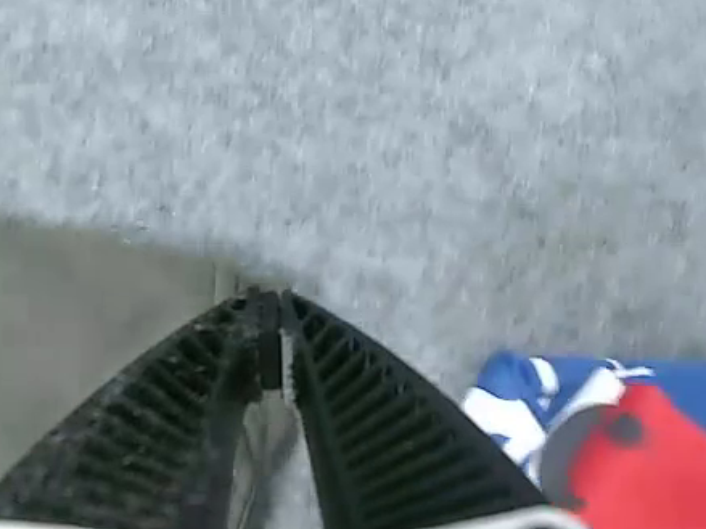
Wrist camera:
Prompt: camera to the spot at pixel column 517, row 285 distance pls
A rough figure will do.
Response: about 0.25 metres

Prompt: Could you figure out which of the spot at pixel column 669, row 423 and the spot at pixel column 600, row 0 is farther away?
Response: the spot at pixel column 600, row 0

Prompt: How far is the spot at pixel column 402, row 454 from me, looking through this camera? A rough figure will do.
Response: about 0.10 metres

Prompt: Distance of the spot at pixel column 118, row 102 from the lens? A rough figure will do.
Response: about 0.22 metres

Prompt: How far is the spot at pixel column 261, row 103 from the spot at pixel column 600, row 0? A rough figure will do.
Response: about 0.12 metres

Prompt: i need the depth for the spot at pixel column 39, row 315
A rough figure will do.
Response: about 0.22 metres

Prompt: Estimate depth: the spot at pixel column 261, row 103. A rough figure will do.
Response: about 0.23 metres

